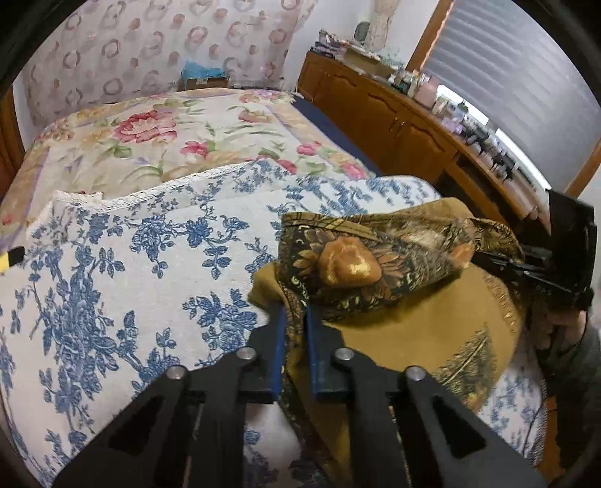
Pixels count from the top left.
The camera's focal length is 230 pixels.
the depth at pixel (376, 385)? Answer in cm. Round it. Tell me briefly. Answer: Approximately 6 centimeters.
the depth at pixel (203, 125)? Answer in cm. Round it. Tell me briefly. Answer: Approximately 71 centimeters.
the depth at pixel (349, 326)? Answer in cm. Round it. Tell me briefly. Answer: Approximately 12 centimeters.
the depth at pixel (429, 139)? Answer in cm. Round it. Tell me briefly. Answer: Approximately 102 centimeters.
the depth at pixel (226, 232)? Answer in cm. Round it. Tell me briefly. Answer: Approximately 15 centimeters.
the depth at pixel (416, 350)? Answer in cm. Round it. Tell me briefly. Answer: Approximately 11 centimeters.
Please determine how far apart pixel (203, 125) and pixel (130, 197) are. Answer in cm. Round it. Answer in a sentence. Answer: It's about 43 centimeters.
Looking at this photo, what's the depth of pixel (130, 197)? Answer in cm. Round it. Answer in a sentence. Answer: I'd say 44 centimeters.
